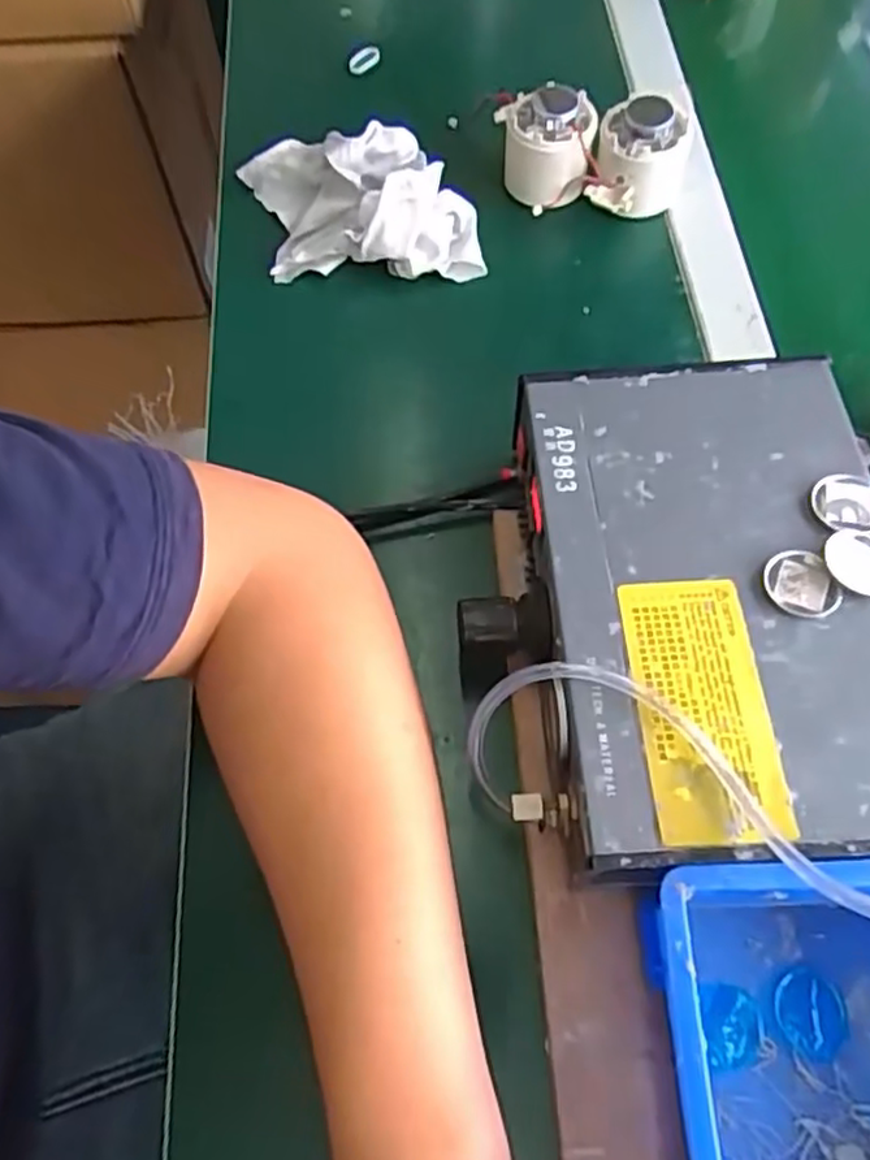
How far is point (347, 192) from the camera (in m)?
0.509
